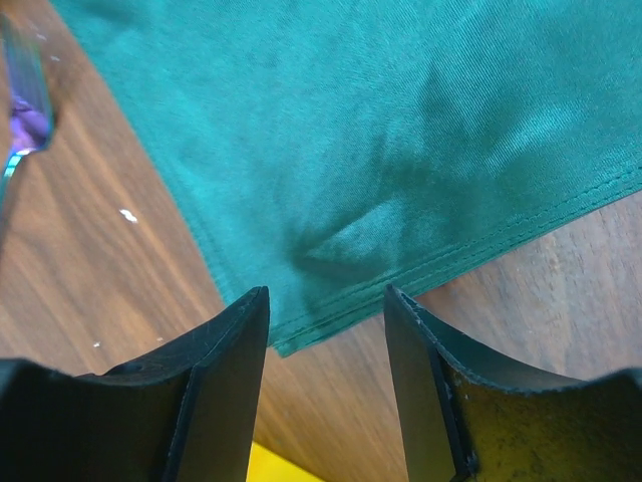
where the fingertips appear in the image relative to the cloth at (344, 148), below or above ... below
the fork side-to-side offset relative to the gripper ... left by 136 mm
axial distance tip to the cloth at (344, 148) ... 41 mm
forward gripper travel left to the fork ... 81 mm
